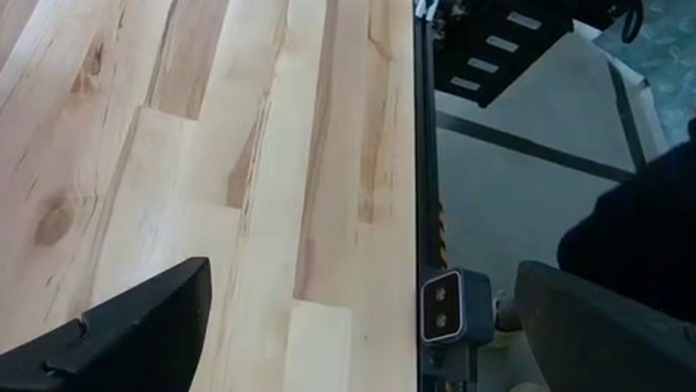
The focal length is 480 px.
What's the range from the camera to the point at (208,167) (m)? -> 0.350 m.
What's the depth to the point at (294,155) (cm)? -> 38.3 cm.
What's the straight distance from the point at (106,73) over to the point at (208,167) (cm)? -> 10.5 cm.
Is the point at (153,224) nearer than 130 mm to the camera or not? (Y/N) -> N.
